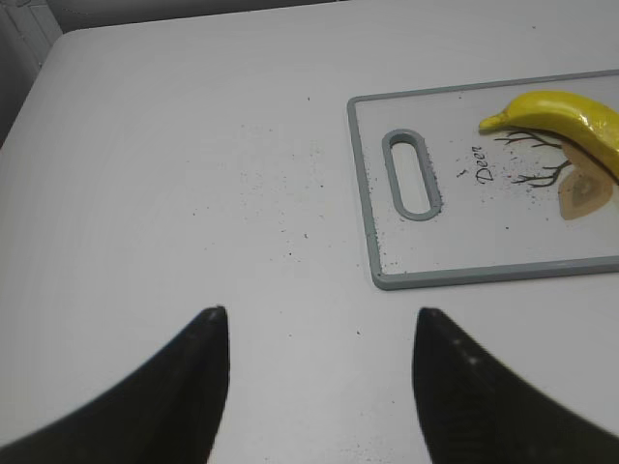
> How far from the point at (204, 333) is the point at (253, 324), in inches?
10.5 in
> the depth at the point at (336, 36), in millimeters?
582 mm
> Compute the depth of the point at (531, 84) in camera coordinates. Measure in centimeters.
49.3 cm
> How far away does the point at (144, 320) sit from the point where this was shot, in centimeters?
37.0 cm
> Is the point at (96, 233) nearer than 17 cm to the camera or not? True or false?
false
